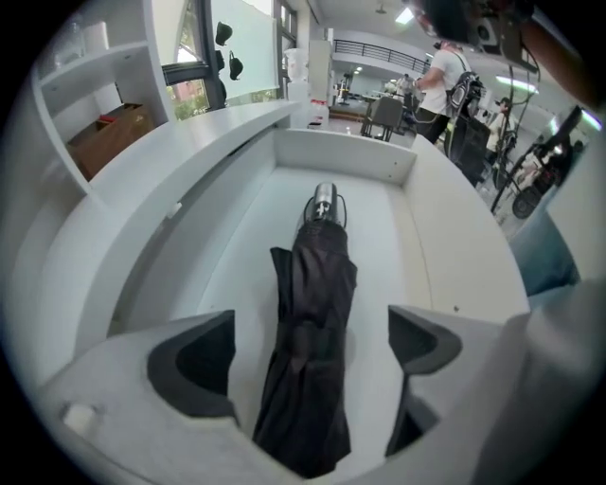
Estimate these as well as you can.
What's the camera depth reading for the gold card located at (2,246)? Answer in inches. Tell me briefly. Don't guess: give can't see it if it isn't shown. can't see it
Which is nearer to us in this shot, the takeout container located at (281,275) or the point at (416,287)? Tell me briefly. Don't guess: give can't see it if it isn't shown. can't see it
